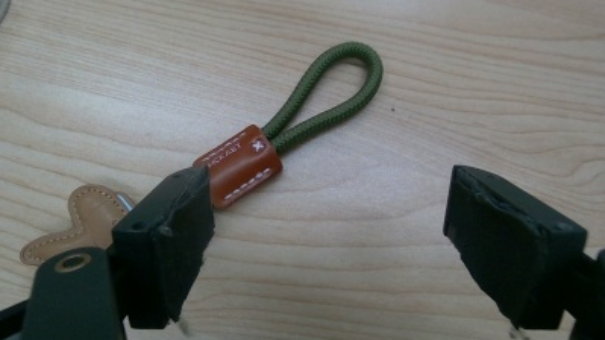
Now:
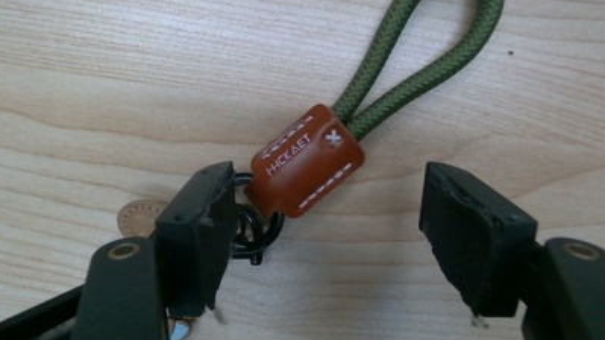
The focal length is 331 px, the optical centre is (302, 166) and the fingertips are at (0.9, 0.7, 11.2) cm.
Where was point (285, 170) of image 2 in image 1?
[217, 167]
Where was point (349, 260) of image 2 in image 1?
[265, 260]
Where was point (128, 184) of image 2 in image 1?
[87, 176]
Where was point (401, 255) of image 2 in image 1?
[309, 260]
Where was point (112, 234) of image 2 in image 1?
[61, 219]
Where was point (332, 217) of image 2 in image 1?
[254, 219]
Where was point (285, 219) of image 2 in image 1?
[214, 213]
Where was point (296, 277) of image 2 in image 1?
[217, 272]
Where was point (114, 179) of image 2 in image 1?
[76, 171]
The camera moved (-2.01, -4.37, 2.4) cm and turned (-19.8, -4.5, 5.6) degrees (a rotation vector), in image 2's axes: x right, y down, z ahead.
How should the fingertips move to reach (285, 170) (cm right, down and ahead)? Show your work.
Same point in image 1: (217, 167)
Lens distortion: small
With the camera's turn undone = (217, 167) rotated by (19.8, 4.5, -5.6) degrees = (235, 57)
Disparity in y = 57 - 170 = -113 px
Pixels from centre = 57 - 166 = -109 px
Depth = (focal length × move down - pixels from centre × move ahead) / disparity = (331 × (-4.37) - (-109) × 2.4) / (-113) = (-1446.47 - (-261.6)) / (-113) = -1184.87 / (-113) = 10.5 cm
Right of the camera = (x - centre x) × depth / focal length = (285 - 302) × 10.5 / 331 = -0.5 cm
Down from the camera = (y - centre y) × depth / focal length = (170 - 166) × 10.5 / 331 = 0.1 cm
From the fingertips = (right, down, depth) - fingertips = (-0.5, 0.1, 10.5) - (0.9, 0.7, 11.2) = (-1.4, -0.6, -0.7) cm
Between the fingers? yes
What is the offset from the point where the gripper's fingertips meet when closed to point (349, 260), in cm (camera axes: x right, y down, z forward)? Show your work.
Same point in image 1: (265, 260)
Lens distortion: small
With the camera's turn undone = (265, 260) rotated by (19.8, 4.5, -5.6) degrees = (296, 145)
Disparity in y = 145 - 260 = -115 px
Pixels from centre = 145 - 166 = -21 px
Depth = (focal length × move down - pixels from centre × move ahead) / disparity = (331 × (-4.37) - (-21) × 2.4) / (-115) = (-1446.47 - (-50.4)) / (-115) = -1396.07 / (-115) = 12.1 cm
Right of the camera = (x - centre x) × depth / focal length = (349 - 302) × 12.1 / 331 = 1.7 cm
Down from the camera = (y - centre y) × depth / focal length = (260 - 166) × 12.1 / 331 = 3.4 cm
From the fingertips = (right, down, depth) - fingertips = (1.7, 3.4, 12.1) - (0.9, 0.7, 11.2) = (0.8, 2.7, 0.9) cm
Between the fingers? no
